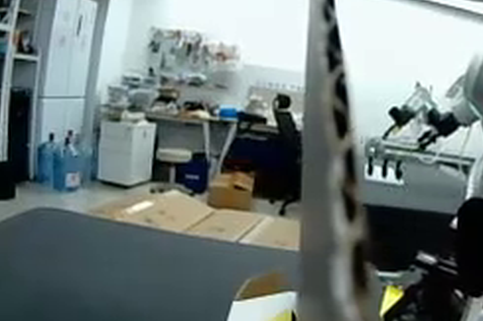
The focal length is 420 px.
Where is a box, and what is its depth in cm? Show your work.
Pixel: (227, 225)
Edges: (192, 226), (253, 226)
Span in pixels = 253 - 192 = 61 px
Actual span ≈ 23.0 cm
Distance = focal length * actual span / span in pixels = 420 * 23.0 / 61 = 158.4 cm
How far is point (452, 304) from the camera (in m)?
1.696
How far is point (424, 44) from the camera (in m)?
4.797
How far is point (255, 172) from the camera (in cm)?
425.7
